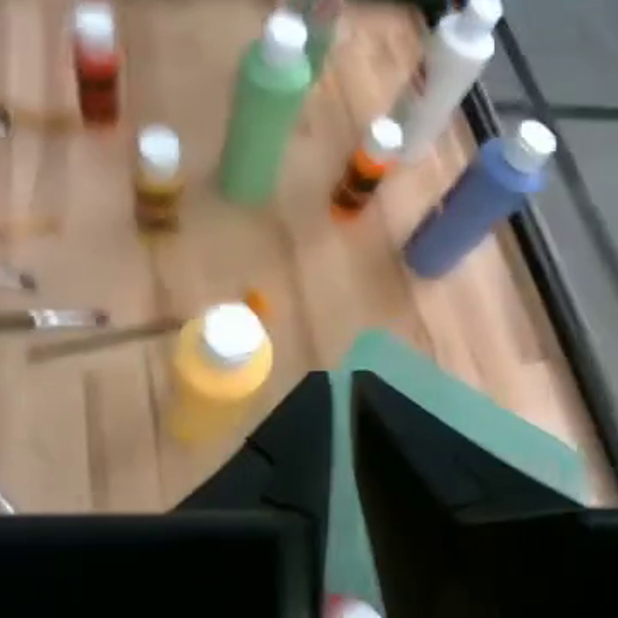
For a straight-on approach to the white cap at column 529, row 146, what lateral and vertical repositioning does the gripper need first, in m? Return JSON. Count right and up as positive. -> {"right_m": 0.140, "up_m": 0.026}
Please state the horizontal and vertical adjustment that aligns the gripper's axis with the tall white bottle at column 460, row 48. [m] Return JSON. Positive means right and up. -> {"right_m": 0.115, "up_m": 0.093}
Please say if the red paint bottle at column 98, row 59 is on the left or right of the tool. Return JSON. -> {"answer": "left"}
Quick check: fingertips to the white cap at column 529, row 146, along the approach axis, how far, in m? Return JSON. -> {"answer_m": 0.287}
